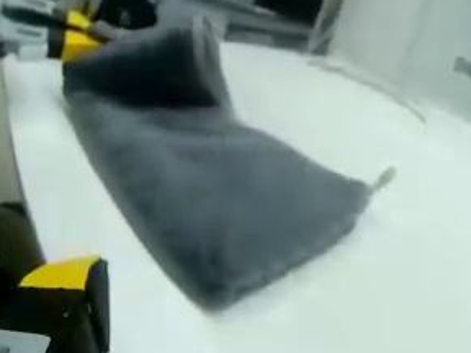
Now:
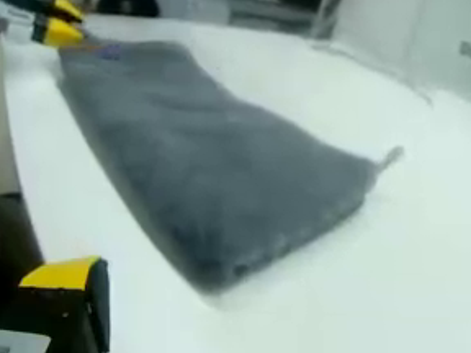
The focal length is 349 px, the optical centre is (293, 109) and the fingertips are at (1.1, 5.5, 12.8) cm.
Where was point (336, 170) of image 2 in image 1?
[329, 192]
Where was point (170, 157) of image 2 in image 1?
[173, 178]
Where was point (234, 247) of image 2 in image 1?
[235, 269]
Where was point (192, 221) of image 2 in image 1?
[194, 243]
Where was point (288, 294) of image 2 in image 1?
[286, 315]
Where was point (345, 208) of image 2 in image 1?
[340, 230]
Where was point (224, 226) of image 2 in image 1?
[225, 248]
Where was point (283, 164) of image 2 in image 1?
[279, 186]
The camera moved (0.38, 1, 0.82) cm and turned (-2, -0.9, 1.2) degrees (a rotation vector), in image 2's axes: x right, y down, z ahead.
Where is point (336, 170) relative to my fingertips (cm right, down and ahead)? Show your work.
In image 1: (329, 192)
Lens distortion: too large to triangulate
Depth by eye: about 26.7 cm
Right of the camera = (x - centre x) * depth / focal length = (336 - 293) * 26.7 / 349 = 3.3 cm
Down from the camera = (y - centre y) * depth / focal length = (170 - 109) * 26.7 / 349 = 4.7 cm
From the fingertips = (right, down, depth) - fingertips = (3.3, 4.7, 26.7) - (1.1, 5.5, 12.8) = (2.2, -0.8, 13.9) cm
Is that point where the fingertips would close? no
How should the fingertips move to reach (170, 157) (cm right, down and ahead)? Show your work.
In image 1: (173, 178)
Lens distortion: too large to triangulate
Depth by eye: about 21.7 cm
Right of the camera: about -8.1 cm
Down from the camera: about 3.2 cm
From the fingertips = (right, down, depth) - fingertips = (-8.1, 3.2, 21.7) - (1.1, 5.5, 12.8) = (-9.2, -2.3, 8.9) cm
Is that point where the fingertips would close? no
